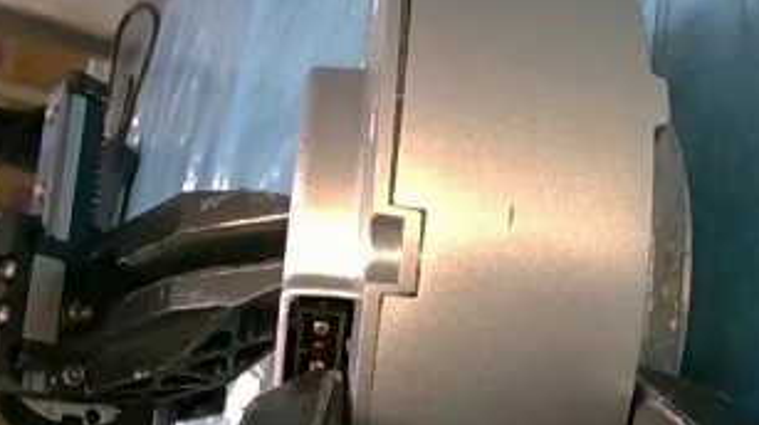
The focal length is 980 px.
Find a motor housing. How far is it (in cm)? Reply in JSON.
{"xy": [488, 295], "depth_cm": 9.1}
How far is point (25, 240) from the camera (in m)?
0.203
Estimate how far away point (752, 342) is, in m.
0.120
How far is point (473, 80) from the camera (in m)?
0.098
